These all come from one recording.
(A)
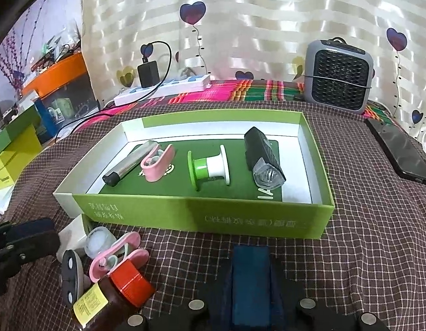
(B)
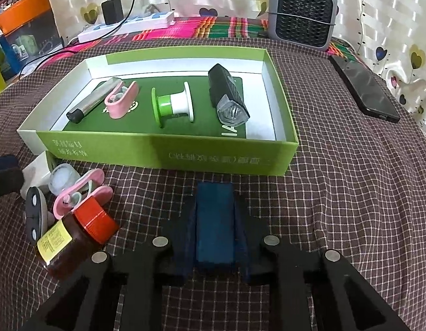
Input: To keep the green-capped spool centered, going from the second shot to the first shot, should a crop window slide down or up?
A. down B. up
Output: A
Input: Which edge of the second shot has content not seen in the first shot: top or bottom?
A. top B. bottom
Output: B
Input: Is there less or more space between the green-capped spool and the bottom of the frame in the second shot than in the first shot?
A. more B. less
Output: A
